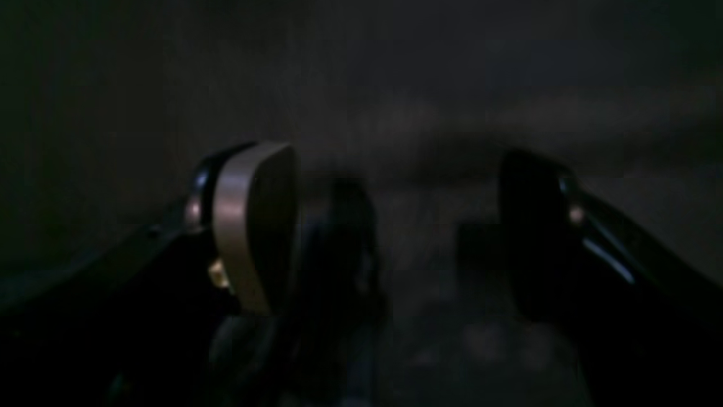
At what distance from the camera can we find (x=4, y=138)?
0.672ft

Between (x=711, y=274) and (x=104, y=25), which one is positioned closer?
(x=711, y=274)

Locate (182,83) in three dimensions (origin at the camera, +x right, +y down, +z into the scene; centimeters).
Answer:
(-7.8, -5.3, 18.1)

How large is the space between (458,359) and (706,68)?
143mm

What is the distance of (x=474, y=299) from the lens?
156 mm

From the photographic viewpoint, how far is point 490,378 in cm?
15.5

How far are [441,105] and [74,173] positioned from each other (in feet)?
0.568

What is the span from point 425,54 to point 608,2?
0.226 feet

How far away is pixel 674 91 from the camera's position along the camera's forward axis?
0.134 metres

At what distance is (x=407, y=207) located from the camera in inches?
6.32

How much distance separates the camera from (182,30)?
180 mm

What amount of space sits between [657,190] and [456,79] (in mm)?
86

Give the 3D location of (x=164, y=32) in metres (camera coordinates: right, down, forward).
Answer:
(-0.086, -0.075, 0.182)

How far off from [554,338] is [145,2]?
0.225 metres

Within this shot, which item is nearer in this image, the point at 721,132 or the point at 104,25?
the point at 721,132

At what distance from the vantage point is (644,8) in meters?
0.135

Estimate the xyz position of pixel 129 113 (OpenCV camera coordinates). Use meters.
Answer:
(-0.105, -0.041, 0.189)

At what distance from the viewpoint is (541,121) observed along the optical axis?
14.6 cm

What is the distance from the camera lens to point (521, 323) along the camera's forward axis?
15.2 centimetres

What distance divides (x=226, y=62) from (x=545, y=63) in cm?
13.1
